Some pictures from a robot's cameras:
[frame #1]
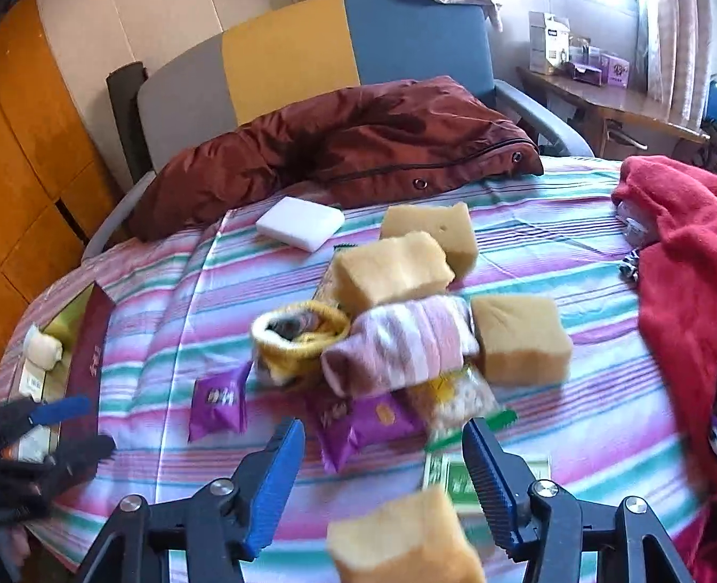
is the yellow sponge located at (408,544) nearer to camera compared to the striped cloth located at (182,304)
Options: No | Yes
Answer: Yes
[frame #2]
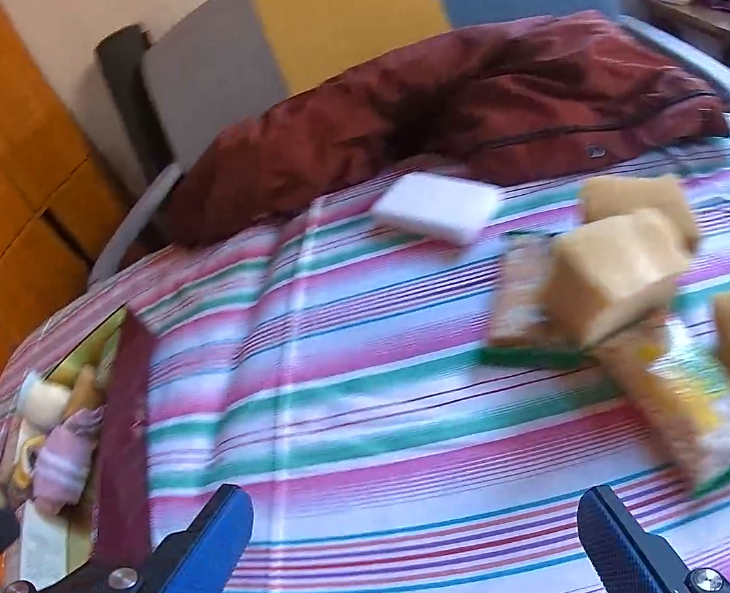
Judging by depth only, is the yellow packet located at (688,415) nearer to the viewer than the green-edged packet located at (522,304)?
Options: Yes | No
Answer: Yes
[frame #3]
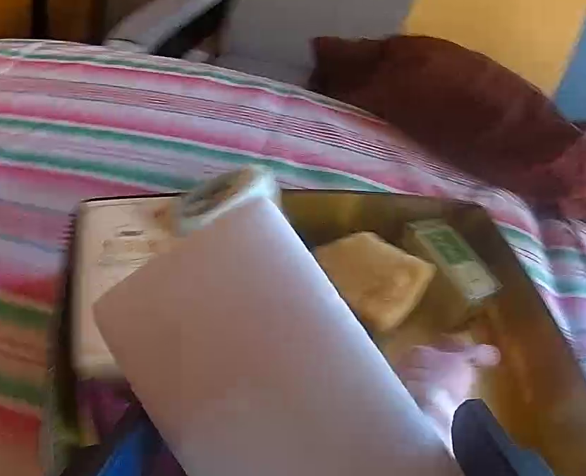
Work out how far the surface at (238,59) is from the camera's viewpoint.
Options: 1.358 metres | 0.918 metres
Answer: 0.918 metres
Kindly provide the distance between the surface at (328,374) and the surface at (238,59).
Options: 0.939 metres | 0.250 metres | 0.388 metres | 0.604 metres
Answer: 0.939 metres
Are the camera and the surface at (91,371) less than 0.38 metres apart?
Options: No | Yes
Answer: Yes
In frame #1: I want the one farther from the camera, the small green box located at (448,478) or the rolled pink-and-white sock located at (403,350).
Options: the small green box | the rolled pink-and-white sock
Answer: the rolled pink-and-white sock
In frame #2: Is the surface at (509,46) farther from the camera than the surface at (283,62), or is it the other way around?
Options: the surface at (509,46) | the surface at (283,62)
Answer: the surface at (283,62)
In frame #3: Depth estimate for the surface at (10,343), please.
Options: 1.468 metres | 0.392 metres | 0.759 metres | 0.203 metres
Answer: 0.203 metres
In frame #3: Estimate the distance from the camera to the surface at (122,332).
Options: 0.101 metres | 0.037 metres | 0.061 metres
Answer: 0.101 metres
